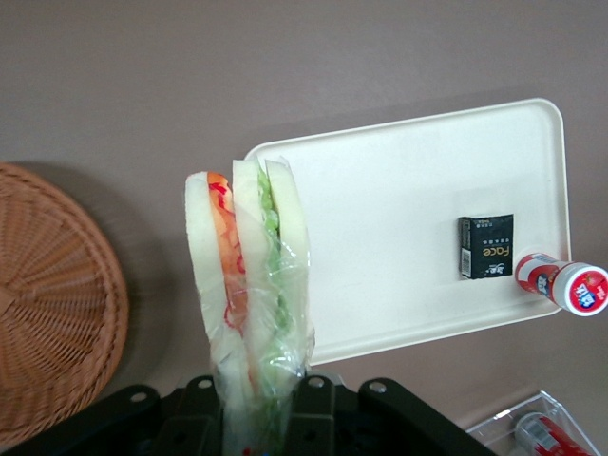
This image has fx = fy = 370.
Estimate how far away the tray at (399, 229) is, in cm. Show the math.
True span ~ 26.9 cm
Edge pixels: (401, 122), (446, 337)
Apparent span = sqrt((446 - 401)**2 + (337 - 122)**2) = 220 px
Distance from the camera = focal length * true span / apparent span = 370 * 26.9 / 220 = 45.2 cm
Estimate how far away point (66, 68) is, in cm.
38.5
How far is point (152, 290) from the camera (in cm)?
42.3
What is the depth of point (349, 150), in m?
0.420
